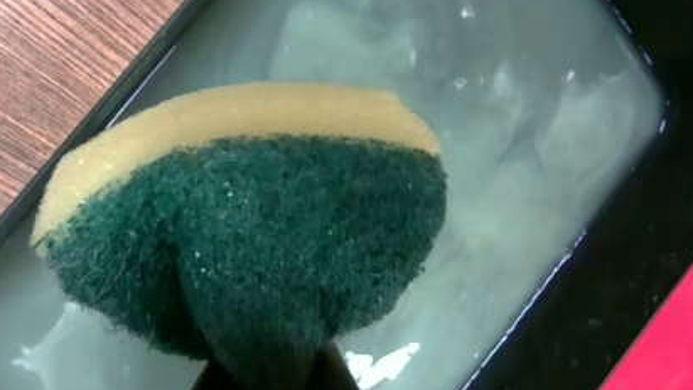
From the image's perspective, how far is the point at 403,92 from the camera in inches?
7.38

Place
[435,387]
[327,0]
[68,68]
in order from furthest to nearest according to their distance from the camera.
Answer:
[435,387] → [327,0] → [68,68]

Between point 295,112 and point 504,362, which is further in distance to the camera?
point 504,362

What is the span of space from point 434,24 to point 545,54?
0.050 metres

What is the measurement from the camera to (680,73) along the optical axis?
0.743 feet

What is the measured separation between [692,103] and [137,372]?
0.231 meters

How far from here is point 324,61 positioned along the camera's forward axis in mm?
173

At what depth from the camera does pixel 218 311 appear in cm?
7.2

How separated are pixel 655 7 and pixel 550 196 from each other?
7.7 cm

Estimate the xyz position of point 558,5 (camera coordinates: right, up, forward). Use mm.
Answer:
(77, 70, 207)

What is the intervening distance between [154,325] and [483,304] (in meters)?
0.172

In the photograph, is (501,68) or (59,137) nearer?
(59,137)

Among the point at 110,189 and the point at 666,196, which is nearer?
the point at 110,189

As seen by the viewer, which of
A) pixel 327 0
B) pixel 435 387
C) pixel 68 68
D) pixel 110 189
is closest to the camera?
pixel 110 189

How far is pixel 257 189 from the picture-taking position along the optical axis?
7.0 centimetres

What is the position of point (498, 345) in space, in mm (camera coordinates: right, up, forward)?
(60, -60, 232)

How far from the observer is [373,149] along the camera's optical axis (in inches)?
2.90

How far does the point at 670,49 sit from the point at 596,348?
0.377 feet

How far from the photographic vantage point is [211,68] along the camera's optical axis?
15.7 cm

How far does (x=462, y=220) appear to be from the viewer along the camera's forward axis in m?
0.212

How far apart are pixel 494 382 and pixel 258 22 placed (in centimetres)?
16.2

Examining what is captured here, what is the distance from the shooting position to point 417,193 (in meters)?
0.076

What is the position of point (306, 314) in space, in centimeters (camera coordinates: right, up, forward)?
(-0.6, -1.6, 7.6)
